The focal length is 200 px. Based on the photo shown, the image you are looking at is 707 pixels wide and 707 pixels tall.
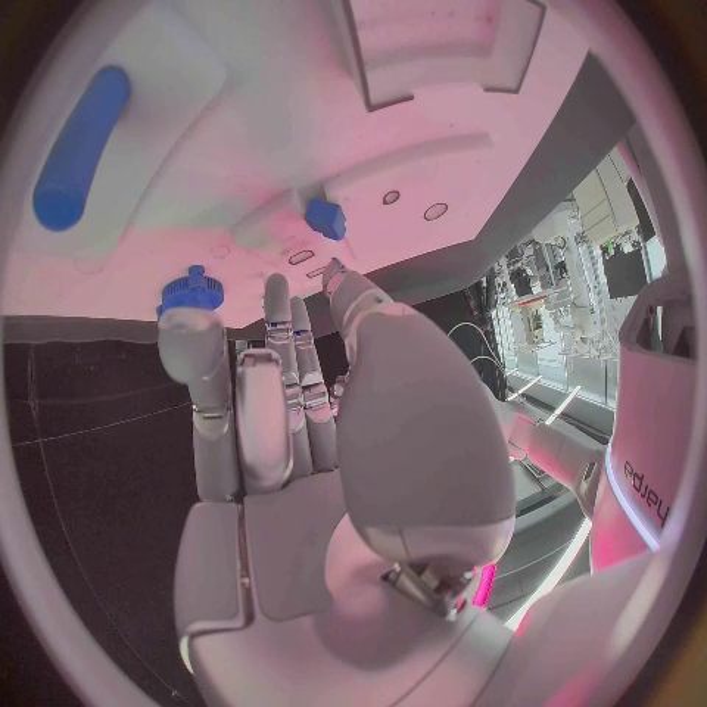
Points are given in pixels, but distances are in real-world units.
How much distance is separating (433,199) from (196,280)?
0.186m

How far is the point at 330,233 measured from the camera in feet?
0.374

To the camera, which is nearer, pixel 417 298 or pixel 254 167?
pixel 254 167

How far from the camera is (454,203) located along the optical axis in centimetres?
13.0

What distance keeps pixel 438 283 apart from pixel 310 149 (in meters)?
0.381

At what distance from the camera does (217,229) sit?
0.333ft

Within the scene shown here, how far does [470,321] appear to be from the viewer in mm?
598

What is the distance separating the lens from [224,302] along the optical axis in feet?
0.655

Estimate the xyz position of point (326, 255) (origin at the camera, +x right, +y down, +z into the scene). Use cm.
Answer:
(-1.8, -7.0, 16.8)

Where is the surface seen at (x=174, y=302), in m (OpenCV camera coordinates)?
(-0.147, -0.035, 0.130)

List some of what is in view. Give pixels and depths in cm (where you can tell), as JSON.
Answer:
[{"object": "blue cylinder", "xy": [83, 149]}, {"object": "blue gear", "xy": [189, 290], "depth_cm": 12.7}]

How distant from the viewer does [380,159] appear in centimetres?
9.1

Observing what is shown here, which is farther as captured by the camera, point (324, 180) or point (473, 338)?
point (473, 338)

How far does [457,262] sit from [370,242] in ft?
0.704

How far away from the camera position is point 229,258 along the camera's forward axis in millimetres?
133

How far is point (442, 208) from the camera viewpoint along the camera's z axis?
0.134 metres

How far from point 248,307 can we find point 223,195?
0.547ft

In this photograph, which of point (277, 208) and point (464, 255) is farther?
point (464, 255)
